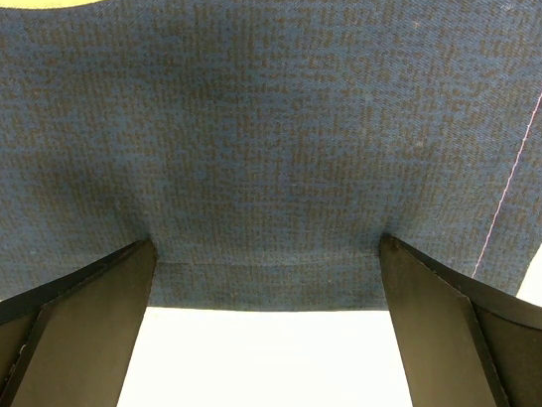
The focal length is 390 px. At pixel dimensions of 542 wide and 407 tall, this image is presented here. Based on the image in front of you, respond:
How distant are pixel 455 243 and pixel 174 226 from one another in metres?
0.103

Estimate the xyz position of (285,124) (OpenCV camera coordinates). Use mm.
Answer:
(4, -25, 122)

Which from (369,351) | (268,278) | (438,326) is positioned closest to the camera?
(438,326)

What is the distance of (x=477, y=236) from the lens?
14.0cm

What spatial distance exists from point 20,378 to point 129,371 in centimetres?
12.9

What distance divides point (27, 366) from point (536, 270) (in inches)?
6.60

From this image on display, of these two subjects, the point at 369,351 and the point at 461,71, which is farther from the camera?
the point at 369,351

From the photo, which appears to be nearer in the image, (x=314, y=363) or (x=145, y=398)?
(x=314, y=363)

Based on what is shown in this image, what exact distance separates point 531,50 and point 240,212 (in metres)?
0.101

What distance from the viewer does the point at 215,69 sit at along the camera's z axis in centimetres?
11.3

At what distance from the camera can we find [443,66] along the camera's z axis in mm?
111

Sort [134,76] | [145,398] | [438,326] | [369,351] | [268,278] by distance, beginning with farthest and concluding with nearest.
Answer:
[145,398]
[369,351]
[268,278]
[134,76]
[438,326]

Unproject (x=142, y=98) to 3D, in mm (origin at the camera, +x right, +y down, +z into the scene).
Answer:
(-39, -32, 118)

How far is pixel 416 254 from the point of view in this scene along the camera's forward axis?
4.66 inches

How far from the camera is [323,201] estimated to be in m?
0.134

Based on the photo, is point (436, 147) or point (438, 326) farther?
point (436, 147)

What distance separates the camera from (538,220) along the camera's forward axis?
0.135 m

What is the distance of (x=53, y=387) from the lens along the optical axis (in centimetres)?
8.5

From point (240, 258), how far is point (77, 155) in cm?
6.6

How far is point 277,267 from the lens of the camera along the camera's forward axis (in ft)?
0.494

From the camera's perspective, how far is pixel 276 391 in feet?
0.643

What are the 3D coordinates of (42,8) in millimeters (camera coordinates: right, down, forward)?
(-62, -53, 106)

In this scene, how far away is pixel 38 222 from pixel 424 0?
146 mm
